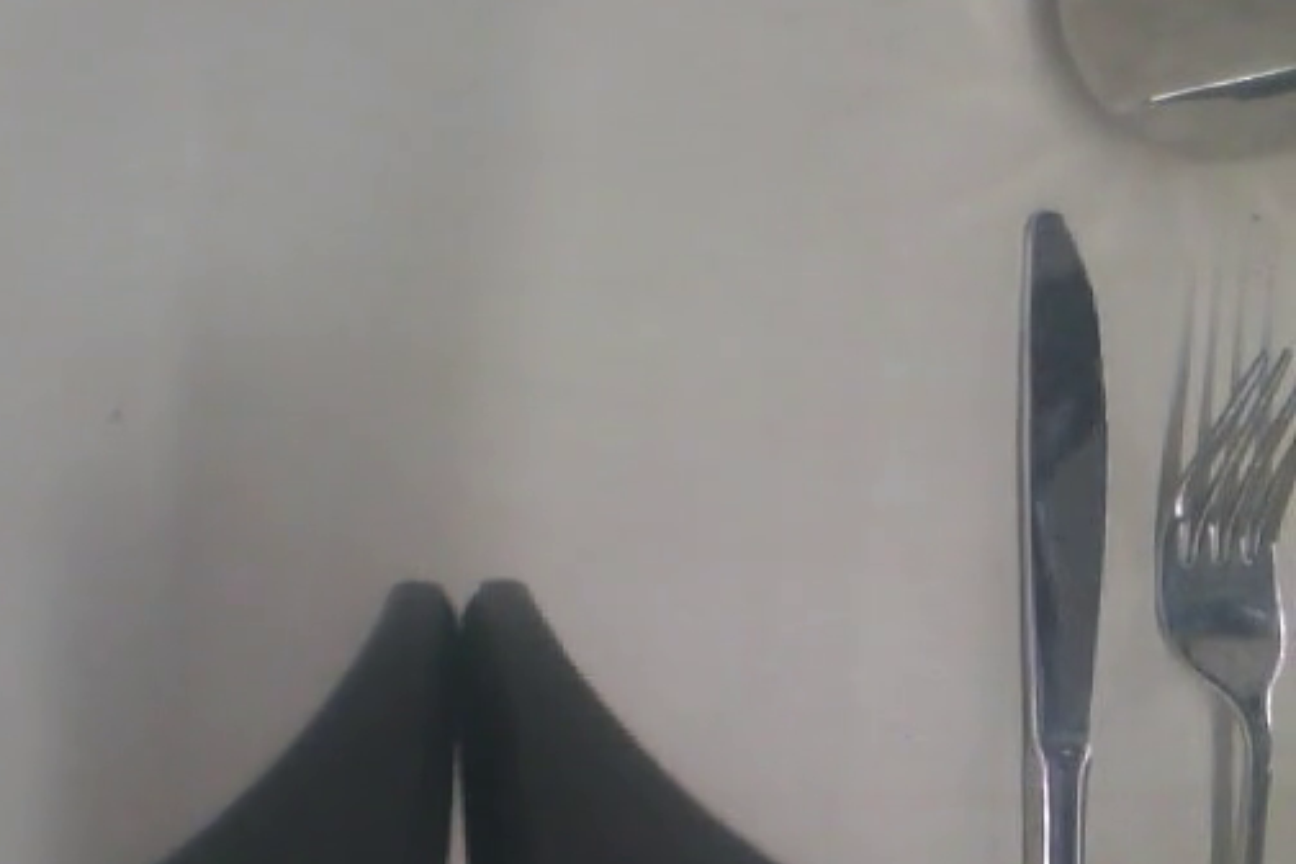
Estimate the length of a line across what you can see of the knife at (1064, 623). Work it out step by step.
Real span ≈ 1.5 cm
Opposite edges: (1022, 623), (1096, 623)
Apparent span = 1096 − 1022 = 74 px
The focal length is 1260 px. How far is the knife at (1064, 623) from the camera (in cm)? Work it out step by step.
Distance = focal length × real span / apparent span = 1260 × 1.5 / 74 = 25.5 cm
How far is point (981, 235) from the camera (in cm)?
23.7
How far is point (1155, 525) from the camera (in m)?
0.243
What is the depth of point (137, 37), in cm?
21.0
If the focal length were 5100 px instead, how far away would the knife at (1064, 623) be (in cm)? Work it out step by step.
Distance = focal length × real span / apparent span = 5100 × 1.5 / 74 = 103.4 cm
